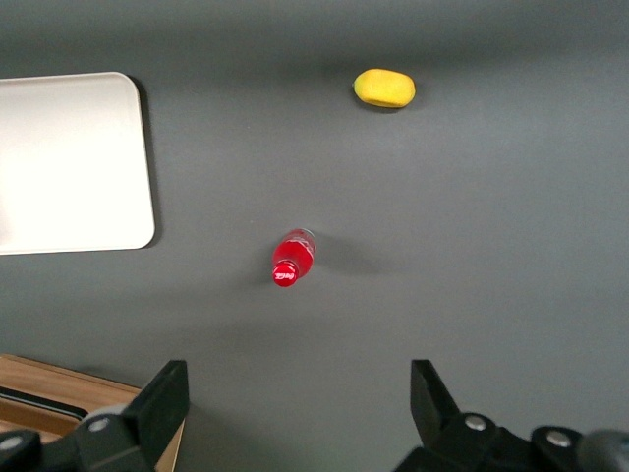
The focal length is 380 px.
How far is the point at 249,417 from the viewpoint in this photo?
0.654 metres

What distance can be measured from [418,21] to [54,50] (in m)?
0.543

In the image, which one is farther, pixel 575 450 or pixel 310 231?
pixel 310 231

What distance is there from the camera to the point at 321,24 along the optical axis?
0.547m

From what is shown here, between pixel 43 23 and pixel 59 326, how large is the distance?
1.574 ft

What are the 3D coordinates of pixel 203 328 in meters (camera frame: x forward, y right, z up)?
(0.630, -0.192, -0.154)

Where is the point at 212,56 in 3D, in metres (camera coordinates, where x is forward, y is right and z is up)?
(0.559, -0.158, 0.267)

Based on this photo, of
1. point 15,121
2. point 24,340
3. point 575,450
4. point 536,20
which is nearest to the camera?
point 575,450

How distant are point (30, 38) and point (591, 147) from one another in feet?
2.810

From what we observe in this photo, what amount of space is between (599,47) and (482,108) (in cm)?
18.1

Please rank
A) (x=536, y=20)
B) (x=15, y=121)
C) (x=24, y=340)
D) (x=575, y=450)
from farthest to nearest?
(x=24, y=340) → (x=15, y=121) → (x=536, y=20) → (x=575, y=450)

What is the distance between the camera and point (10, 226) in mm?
613

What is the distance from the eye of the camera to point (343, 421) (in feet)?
2.129

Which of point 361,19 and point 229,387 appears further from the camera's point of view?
point 229,387

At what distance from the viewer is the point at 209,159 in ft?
1.918

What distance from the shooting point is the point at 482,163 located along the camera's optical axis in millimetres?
571

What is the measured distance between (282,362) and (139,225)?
32.4 centimetres

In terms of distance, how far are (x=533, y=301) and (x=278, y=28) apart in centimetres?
57.7

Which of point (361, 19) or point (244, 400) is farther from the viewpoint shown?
point (244, 400)

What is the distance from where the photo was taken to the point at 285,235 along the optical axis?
598 mm

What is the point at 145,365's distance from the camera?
2.115ft

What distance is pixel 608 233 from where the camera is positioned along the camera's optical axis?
0.582 metres

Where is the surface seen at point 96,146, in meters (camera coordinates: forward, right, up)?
(0.586, -0.347, 0.141)
